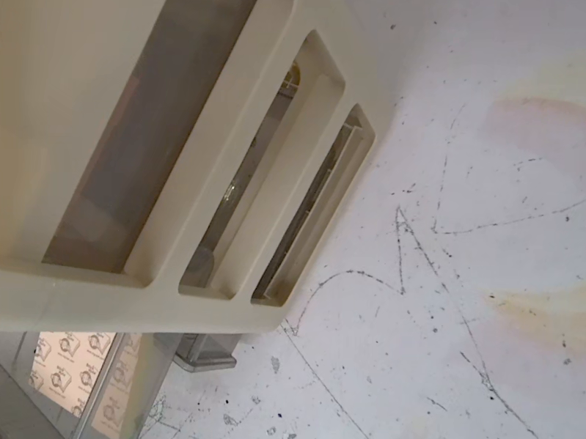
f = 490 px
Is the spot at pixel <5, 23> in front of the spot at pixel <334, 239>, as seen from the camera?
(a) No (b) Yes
b

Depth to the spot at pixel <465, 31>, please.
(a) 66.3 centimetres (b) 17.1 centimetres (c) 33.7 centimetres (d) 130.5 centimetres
c

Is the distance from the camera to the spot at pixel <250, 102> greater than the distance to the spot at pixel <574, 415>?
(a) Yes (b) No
b

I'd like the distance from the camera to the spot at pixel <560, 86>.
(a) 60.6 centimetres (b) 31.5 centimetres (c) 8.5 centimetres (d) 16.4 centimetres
b

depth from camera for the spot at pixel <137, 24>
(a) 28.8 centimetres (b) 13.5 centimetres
b

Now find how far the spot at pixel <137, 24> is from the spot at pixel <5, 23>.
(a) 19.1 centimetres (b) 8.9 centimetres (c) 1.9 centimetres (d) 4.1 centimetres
d

